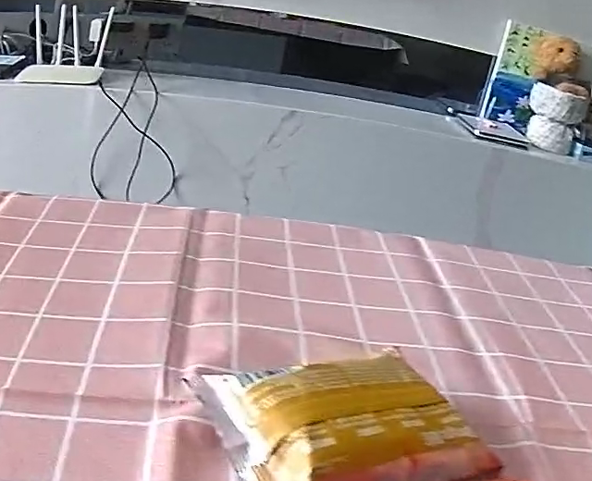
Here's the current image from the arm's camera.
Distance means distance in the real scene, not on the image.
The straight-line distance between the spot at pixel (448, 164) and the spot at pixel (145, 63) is 0.77m.
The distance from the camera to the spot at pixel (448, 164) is 1.54m.
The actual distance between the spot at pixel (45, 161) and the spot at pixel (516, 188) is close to 1.08m.
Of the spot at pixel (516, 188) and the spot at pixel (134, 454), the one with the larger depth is the spot at pixel (516, 188).
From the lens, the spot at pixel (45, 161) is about 1.49m away.
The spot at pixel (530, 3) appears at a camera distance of 1.64m.
